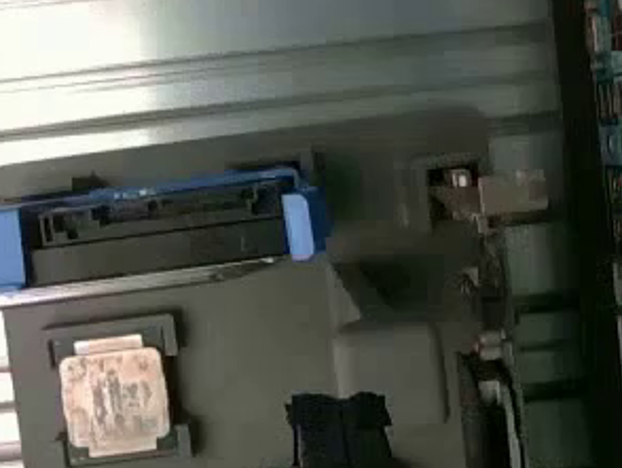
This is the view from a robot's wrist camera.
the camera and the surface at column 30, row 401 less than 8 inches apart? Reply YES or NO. NO.
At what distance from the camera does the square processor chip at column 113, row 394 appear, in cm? 35.2 centimeters.
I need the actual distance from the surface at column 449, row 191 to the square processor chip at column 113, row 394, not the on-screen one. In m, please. 0.164 meters.
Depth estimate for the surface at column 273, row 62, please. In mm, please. 360 millimeters.
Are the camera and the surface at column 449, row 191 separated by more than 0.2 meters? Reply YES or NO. YES.
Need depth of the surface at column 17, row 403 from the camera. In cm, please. 36.7 centimeters.
